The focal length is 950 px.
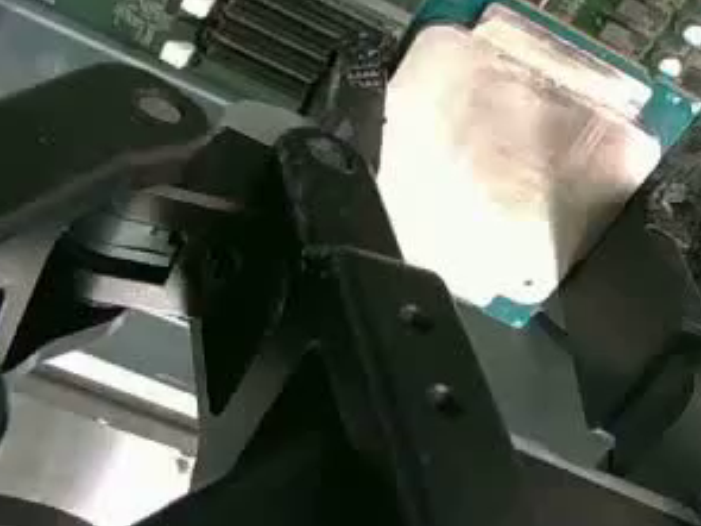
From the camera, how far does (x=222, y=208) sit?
107mm

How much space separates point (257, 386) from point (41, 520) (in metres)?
0.316

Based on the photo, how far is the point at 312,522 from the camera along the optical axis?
72mm

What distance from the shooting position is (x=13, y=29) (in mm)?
316

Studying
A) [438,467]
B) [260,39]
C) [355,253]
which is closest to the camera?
[438,467]

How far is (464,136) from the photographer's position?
0.465 feet

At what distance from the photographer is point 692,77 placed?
0.321m

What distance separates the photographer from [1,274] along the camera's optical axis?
0.273ft

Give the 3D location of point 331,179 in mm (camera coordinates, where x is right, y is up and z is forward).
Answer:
(-2, 10, 109)

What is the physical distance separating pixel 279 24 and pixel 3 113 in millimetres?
240

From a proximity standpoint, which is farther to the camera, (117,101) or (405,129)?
(405,129)

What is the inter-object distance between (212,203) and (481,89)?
0.171 ft

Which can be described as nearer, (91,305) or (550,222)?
(91,305)

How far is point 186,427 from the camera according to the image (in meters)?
0.232

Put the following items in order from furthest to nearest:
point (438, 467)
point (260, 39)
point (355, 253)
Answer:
point (260, 39) → point (355, 253) → point (438, 467)

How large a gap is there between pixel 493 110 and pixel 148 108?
57mm

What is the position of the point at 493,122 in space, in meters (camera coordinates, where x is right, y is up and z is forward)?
(0.022, 0.021, 0.141)

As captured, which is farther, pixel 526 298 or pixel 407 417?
pixel 526 298

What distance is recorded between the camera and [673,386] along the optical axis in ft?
0.380

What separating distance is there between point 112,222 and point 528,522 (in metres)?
0.057

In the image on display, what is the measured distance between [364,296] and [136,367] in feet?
0.492

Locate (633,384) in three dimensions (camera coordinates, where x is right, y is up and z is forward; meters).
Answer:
(0.038, -0.016, 0.124)

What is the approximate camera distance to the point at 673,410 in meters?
0.111
